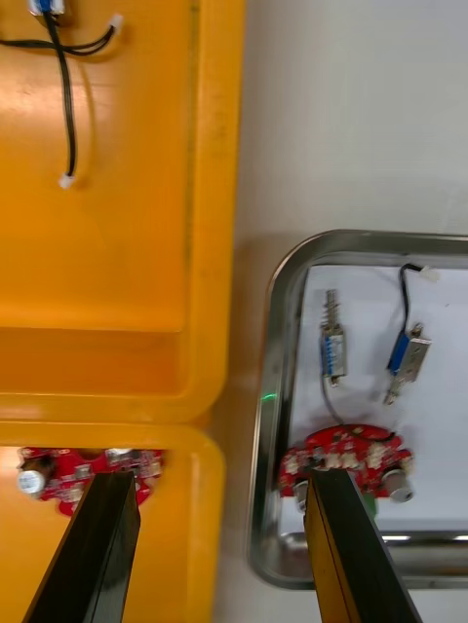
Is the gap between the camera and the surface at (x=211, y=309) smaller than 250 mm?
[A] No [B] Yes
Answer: [B]
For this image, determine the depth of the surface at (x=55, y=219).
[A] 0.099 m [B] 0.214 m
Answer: [B]
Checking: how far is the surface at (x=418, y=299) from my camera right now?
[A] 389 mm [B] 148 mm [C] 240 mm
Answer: [C]
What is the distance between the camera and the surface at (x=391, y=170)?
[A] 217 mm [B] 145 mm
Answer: [A]
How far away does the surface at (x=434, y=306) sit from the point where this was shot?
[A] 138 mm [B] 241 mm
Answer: [B]
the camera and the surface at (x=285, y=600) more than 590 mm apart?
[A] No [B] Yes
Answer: [A]
